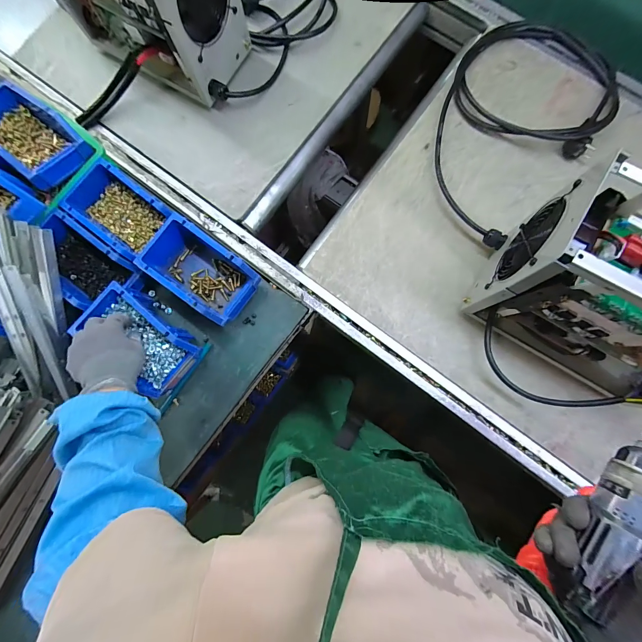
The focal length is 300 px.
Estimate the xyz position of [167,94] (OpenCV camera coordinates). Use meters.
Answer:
(-0.295, -0.436, 0.582)

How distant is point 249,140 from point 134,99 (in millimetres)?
235

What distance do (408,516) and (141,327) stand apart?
0.452m

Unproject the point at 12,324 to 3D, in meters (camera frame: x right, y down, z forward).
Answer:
(-0.481, 0.006, 0.472)

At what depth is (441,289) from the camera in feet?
1.707

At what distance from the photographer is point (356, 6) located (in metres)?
0.592

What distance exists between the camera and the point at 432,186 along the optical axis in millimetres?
547

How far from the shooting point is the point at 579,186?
1.100 ft

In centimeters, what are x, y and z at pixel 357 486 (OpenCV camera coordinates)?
(2.9, 13.0, 23.8)

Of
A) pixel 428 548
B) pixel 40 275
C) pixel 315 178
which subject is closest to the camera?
pixel 428 548

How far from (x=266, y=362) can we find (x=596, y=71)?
0.800 metres

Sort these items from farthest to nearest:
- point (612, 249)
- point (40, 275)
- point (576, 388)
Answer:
point (576, 388) → point (40, 275) → point (612, 249)

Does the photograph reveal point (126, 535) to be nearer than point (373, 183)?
Yes

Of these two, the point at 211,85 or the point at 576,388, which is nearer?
the point at 576,388

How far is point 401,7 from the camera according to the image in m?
0.590

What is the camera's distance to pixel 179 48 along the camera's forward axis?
467mm

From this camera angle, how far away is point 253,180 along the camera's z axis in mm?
567

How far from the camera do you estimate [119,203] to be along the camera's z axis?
50.8 centimetres

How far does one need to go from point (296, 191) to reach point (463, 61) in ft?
1.459

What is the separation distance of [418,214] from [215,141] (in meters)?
0.415

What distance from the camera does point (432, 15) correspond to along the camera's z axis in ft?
2.059

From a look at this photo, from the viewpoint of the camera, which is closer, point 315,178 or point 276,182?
point 276,182

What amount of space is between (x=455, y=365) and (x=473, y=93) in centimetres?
50.8
